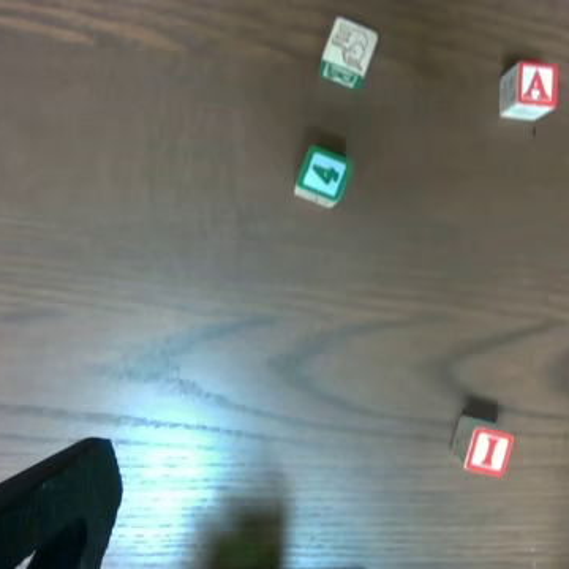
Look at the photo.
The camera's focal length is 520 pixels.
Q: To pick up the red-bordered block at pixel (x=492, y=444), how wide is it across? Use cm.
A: About 3.0cm, judging by the image.
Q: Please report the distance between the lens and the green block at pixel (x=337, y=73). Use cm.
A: It's 34.9cm away.
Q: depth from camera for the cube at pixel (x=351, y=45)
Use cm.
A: It's about 33.5cm away.
